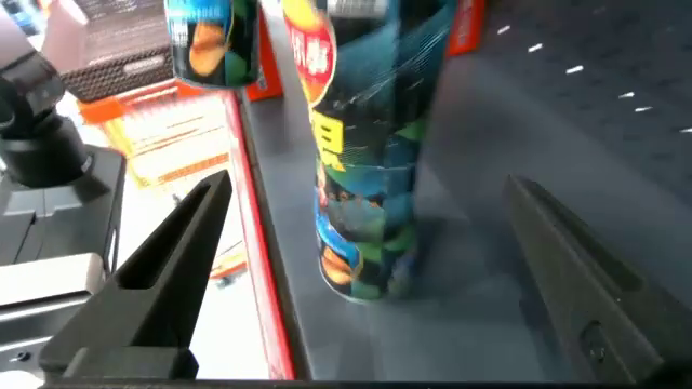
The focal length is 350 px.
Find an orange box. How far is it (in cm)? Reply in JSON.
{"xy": [467, 28], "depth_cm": 39.5}
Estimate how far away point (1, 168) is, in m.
0.45
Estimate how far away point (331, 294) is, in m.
0.24
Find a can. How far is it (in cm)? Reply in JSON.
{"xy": [212, 25], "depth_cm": 23.6}
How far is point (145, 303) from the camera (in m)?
0.07
